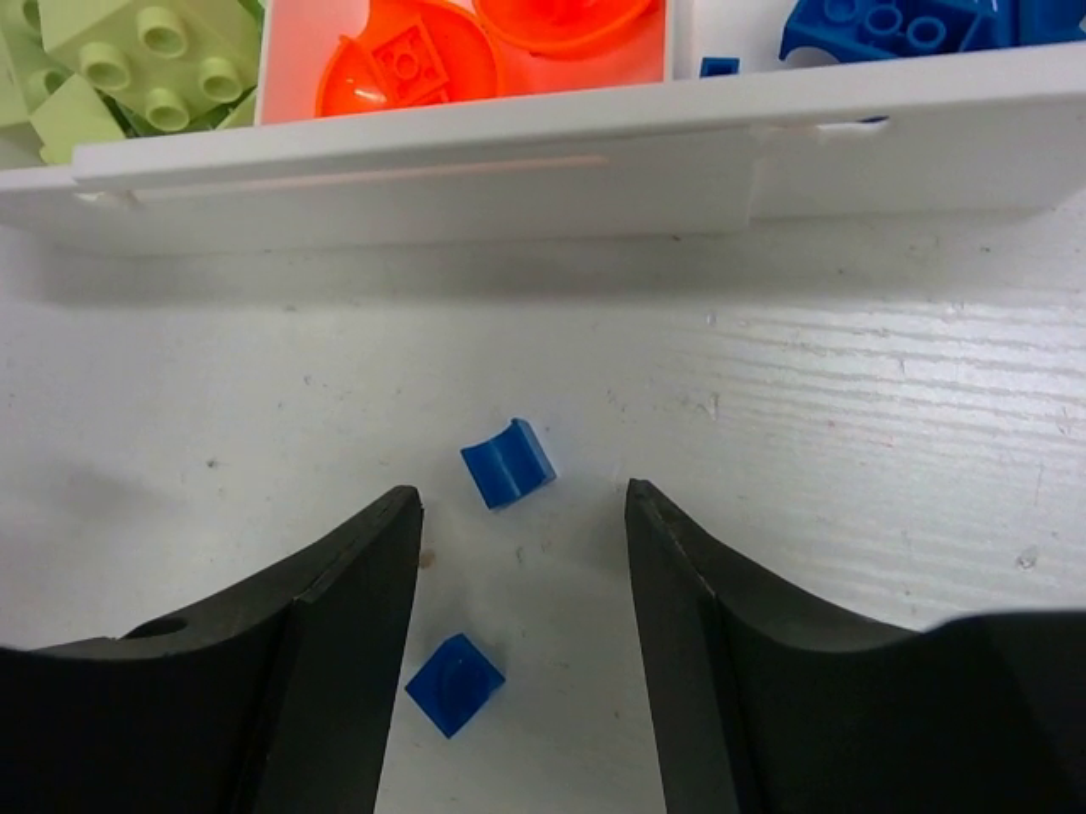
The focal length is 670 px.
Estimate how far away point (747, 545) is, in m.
0.145
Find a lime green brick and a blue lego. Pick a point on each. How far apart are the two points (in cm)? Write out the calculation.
Lime green brick: at (73, 117), depth ≈ 16.3 cm
Blue lego: at (459, 679), depth ≈ 15.4 cm
Offset in the image plane ≈ 16.5 cm
Depth offset = 16.3 − 15.4 = 0.9 cm
Straight-line distance = √(offset in the image plane² + depth offset²) = √(16.5² + 0.9²) = 16.5 cm
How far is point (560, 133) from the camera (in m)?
0.100
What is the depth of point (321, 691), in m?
0.082
